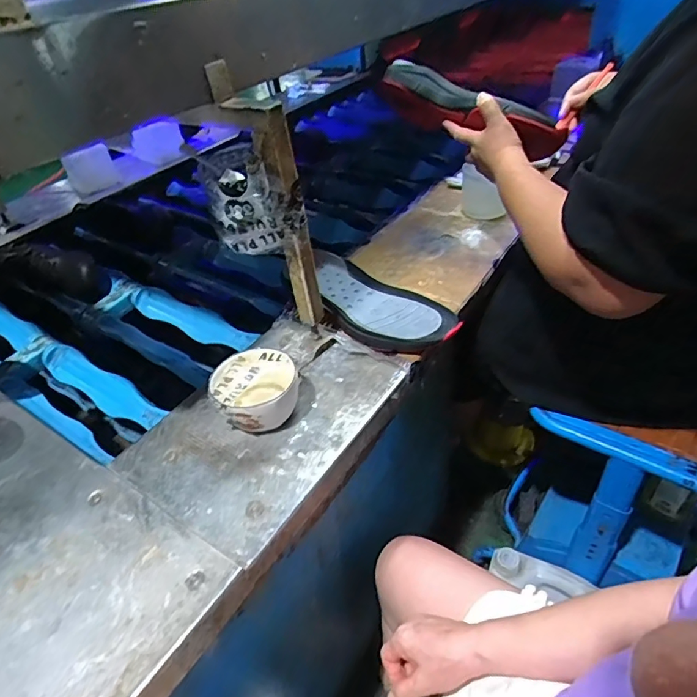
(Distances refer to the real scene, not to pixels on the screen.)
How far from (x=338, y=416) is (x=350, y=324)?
158mm

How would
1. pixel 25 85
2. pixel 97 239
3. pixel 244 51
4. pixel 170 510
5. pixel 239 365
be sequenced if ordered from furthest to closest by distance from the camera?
1. pixel 97 239
2. pixel 244 51
3. pixel 239 365
4. pixel 170 510
5. pixel 25 85

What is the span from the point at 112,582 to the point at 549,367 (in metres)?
0.62

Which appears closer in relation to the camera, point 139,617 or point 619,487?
point 139,617

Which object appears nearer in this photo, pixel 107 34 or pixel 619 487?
pixel 107 34

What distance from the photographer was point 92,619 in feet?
1.47

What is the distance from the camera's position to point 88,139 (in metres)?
0.45

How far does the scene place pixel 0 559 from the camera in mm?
503

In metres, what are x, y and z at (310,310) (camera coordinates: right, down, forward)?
(-0.051, -0.051, 0.656)

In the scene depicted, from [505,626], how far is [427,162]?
1180mm

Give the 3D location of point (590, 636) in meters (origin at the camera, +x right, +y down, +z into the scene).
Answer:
(0.210, 0.250, 0.421)

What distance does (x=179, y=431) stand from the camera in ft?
2.01

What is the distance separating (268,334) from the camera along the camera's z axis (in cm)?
74.9

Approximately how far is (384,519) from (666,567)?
0.50m

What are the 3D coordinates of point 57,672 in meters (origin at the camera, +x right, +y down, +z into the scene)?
(-0.250, 0.278, 0.417)

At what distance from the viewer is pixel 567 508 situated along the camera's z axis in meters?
0.98

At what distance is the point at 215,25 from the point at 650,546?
4.099 feet

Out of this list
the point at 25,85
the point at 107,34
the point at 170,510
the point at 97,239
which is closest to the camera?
the point at 25,85

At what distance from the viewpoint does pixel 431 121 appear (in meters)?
0.79

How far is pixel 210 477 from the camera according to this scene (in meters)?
0.55

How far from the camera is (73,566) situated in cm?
48.9

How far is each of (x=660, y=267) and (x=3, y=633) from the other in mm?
692

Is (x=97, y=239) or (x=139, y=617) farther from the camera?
(x=97, y=239)
